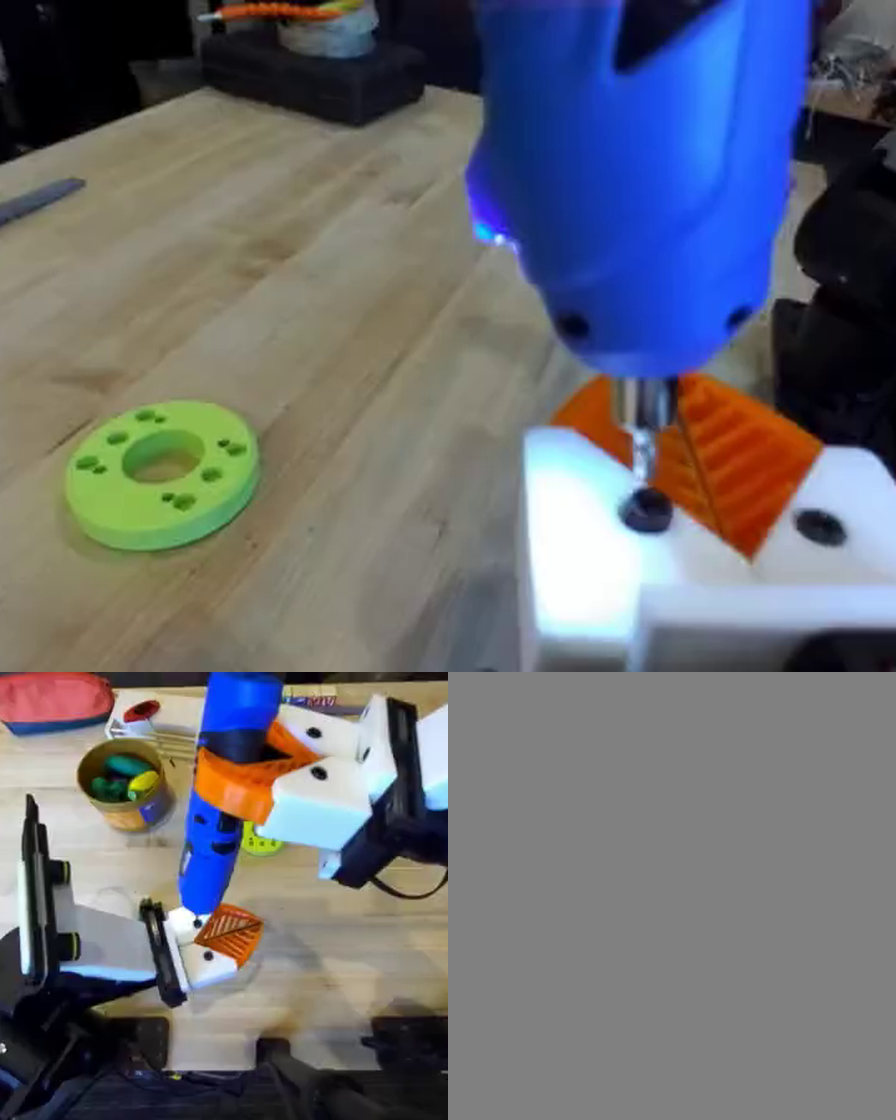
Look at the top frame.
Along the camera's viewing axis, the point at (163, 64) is 2061 millimetres out.
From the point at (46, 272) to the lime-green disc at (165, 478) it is 248 millimetres.
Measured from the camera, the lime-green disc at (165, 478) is 360 millimetres away.
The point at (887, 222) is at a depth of 367 millimetres.
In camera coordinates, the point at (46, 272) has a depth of 518 millimetres.
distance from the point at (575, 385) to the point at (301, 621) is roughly 228 millimetres
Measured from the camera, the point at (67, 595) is 309 millimetres away.
